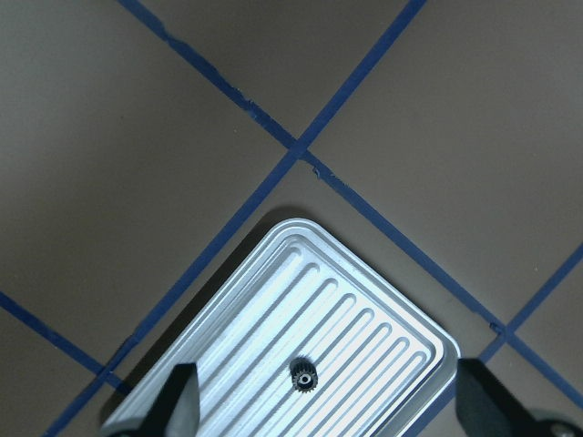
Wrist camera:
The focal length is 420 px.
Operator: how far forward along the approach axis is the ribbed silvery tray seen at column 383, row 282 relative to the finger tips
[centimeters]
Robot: 17.6 centimeters
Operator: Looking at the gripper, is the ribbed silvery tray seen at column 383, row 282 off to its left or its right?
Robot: right
